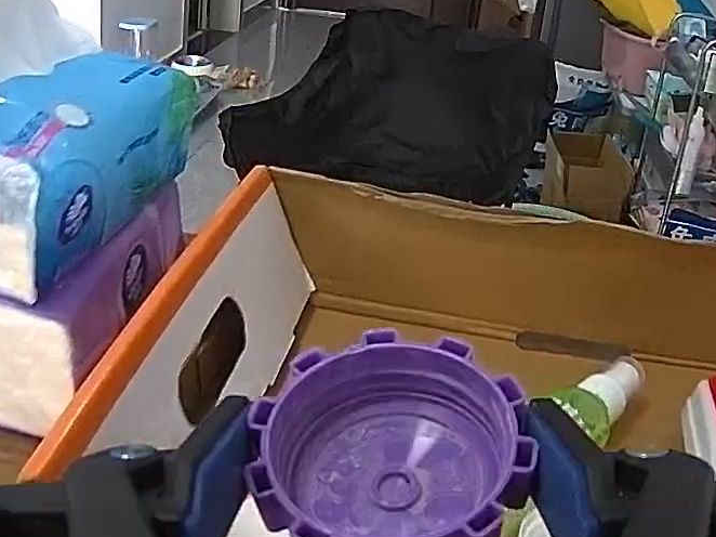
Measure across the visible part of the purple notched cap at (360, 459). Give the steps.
Physical size ≈ 4.7 cm
Edge pixels: (257, 444), (530, 484)
Size in the image = √((530 − 257)² + (484 − 444)²) = 276 px
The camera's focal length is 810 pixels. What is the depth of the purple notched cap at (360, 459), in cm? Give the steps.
Distance = focal length × physical size / size in the image = 810 × 4.7 / 276 = 13.8 cm
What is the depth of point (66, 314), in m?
0.266
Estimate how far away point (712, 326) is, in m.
0.374
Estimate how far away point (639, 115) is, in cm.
221.8
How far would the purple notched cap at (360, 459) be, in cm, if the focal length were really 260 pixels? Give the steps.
Distance = focal length × physical size / size in the image = 260 × 4.7 / 276 = 4.4 cm
